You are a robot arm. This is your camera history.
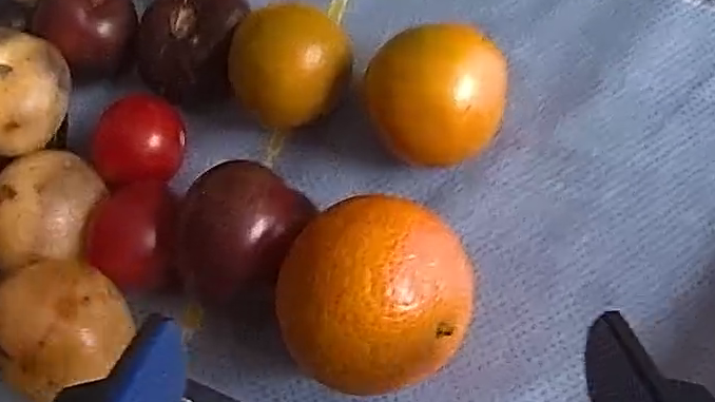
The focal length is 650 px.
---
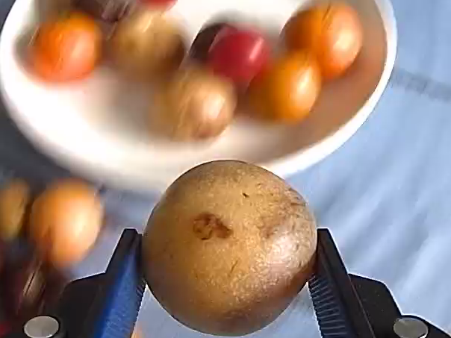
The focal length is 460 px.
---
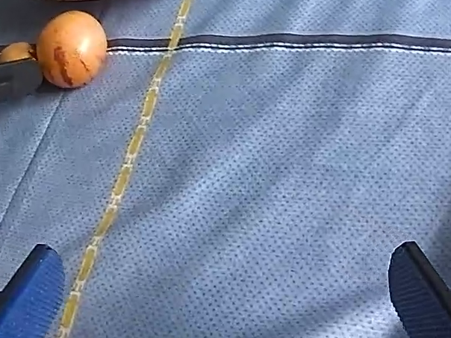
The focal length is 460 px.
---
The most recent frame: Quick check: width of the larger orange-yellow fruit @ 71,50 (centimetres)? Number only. 3.8
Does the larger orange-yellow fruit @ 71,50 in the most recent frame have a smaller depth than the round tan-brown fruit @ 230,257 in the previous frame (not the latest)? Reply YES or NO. NO
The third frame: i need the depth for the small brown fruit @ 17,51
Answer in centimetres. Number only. 22.7
